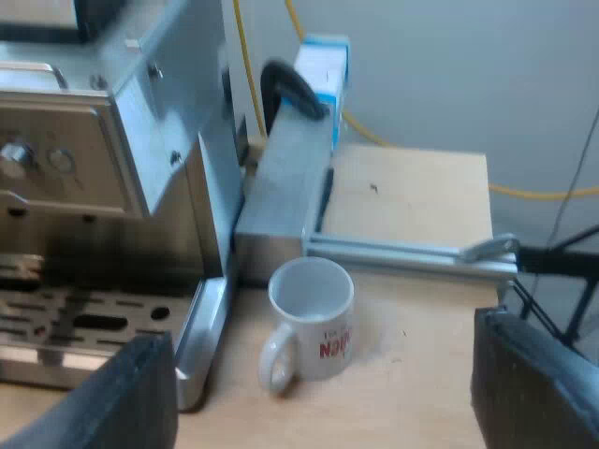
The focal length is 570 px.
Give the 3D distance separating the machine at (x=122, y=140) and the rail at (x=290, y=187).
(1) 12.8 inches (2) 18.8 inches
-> 1
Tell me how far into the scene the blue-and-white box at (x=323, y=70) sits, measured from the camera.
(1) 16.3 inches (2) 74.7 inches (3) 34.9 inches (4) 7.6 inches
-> 3
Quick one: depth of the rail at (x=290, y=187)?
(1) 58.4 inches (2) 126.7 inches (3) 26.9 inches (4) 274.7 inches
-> 3
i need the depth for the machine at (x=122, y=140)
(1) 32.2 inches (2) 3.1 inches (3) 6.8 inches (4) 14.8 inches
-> 4
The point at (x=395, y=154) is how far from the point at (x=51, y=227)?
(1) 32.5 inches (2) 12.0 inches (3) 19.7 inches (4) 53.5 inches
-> 3
